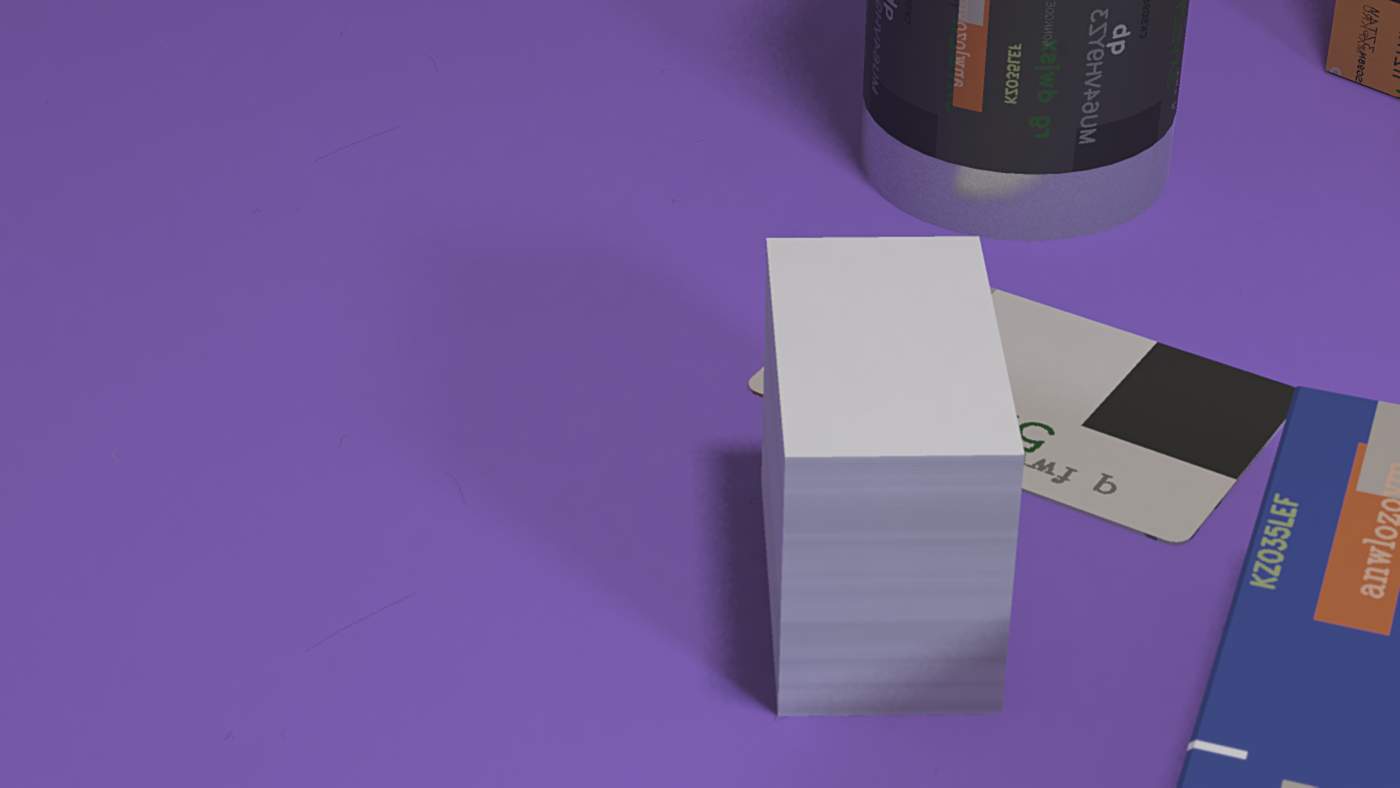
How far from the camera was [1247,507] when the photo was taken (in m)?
0.46

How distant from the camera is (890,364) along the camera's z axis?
405mm

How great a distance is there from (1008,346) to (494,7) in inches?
6.82

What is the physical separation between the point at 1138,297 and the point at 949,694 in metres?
0.13

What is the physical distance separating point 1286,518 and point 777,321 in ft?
0.27

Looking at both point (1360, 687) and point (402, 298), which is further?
point (402, 298)

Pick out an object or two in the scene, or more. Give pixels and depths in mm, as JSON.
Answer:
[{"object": "block", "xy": [887, 477], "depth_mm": 388}]

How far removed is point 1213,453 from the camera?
1.538ft

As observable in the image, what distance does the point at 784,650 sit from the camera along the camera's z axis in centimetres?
40.6

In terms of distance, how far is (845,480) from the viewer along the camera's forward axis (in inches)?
15.28

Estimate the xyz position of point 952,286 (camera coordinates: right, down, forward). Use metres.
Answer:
(0.040, -0.017, 0.423)

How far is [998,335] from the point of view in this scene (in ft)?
1.35

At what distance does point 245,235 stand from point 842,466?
0.604 feet

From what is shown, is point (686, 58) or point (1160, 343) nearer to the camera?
point (1160, 343)

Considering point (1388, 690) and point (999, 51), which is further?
point (999, 51)

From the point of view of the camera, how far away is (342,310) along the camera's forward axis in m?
0.51

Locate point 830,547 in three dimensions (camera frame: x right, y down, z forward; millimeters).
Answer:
(19, 22, 395)

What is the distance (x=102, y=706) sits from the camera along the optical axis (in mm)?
414
